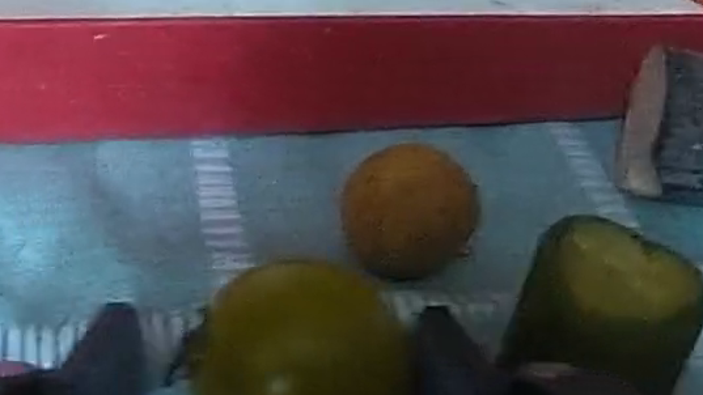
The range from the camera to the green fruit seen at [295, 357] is 137 millimetres.
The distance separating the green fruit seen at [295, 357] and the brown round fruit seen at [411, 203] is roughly 55 millimetres.
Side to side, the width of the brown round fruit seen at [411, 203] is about 27 millimetres.
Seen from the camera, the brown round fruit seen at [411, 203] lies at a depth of 183 millimetres.
